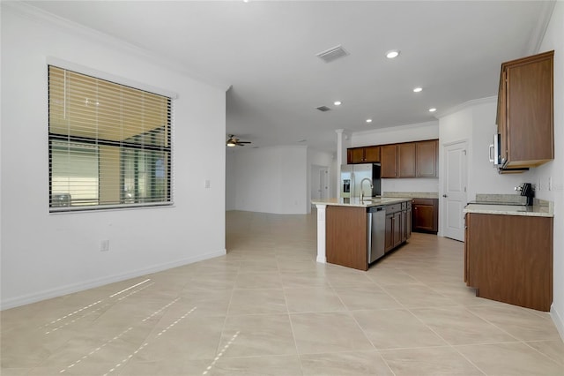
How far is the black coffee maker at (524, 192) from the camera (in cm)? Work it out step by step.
Edge pixels: (527, 182), (527, 205)
Actual size ≈ 30.3 cm
Apparent size = 205 - 182 = 23 px
Focal length ≈ 260 px
Depth = focal length * actual size / apparent size = 260 * 30.3 / 23 = 342.5 cm
